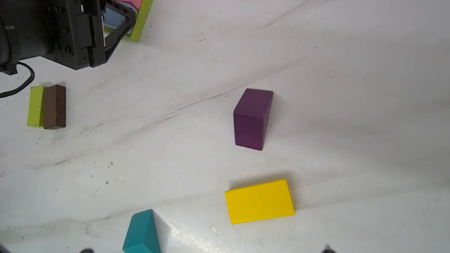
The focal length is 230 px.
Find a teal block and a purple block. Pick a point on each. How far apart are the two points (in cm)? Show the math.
Teal block: pixel (142, 249), depth ≈ 24.7 cm
Purple block: pixel (253, 108), depth ≈ 21.5 cm
Difference in the image plane ≈ 18.0 cm
Depth difference = 24.7 − 21.5 = 3.2 cm
Distance = √(difference in the image plane² + depth difference²) = √(18.0² + 3.2²) = 18.3 cm
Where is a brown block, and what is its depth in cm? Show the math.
Position in the image: (54, 99)
Edge pixels: (54, 85), (54, 129)
Size in pixels = 129 − 85 = 44 px
Actual size ≈ 6.3 cm
Depth = focal length × actual size ÷ size in pixels = 230 × 6.3 ÷ 44 = 32.9 cm
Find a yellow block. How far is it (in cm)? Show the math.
Position in the image: (264, 201)
Edge pixels: (228, 209), (290, 196)
Size in pixels = √((290 − 228)² + (209 − 196)²) = 63 px
Actual size ≈ 6.0 cm
Depth = focal length × actual size ÷ size in pixels = 230 × 6.0 ÷ 63 = 21.9 cm
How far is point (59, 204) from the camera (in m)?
0.336
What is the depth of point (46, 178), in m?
0.352
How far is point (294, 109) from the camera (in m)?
0.224
